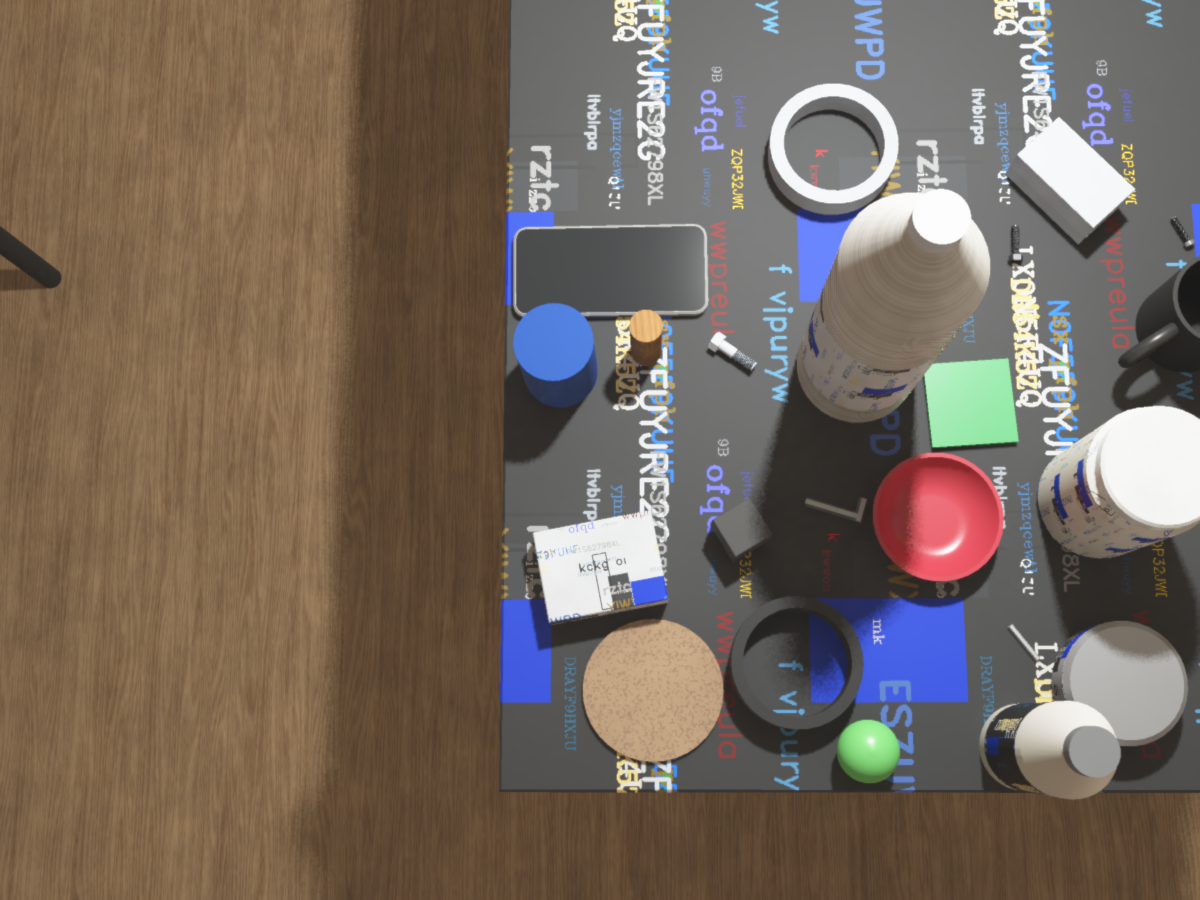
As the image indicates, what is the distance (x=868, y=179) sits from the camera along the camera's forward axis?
3.432ft

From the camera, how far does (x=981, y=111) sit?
107.9cm

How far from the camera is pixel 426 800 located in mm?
1708

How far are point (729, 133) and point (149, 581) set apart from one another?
104.5cm

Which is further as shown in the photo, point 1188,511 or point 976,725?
point 976,725

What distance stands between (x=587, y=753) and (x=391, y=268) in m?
0.994

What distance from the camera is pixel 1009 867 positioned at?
5.480 ft

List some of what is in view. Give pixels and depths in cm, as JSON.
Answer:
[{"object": "bolt", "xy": [730, 351], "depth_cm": 103.9}, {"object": "cylinder", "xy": [556, 354], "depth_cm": 96.8}]

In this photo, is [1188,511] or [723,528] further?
[723,528]

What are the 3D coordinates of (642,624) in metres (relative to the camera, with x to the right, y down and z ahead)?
(0.031, 0.125, 1.008)

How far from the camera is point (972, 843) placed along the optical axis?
5.502 ft

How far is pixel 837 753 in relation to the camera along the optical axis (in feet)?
3.181

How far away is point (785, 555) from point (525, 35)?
1.493 ft

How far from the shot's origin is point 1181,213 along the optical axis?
41.65 inches

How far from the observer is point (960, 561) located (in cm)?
100.1

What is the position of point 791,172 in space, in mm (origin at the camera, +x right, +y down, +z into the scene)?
(143, -208, 1049)

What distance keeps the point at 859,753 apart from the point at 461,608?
2.868 feet

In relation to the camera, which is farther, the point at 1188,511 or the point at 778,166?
the point at 778,166
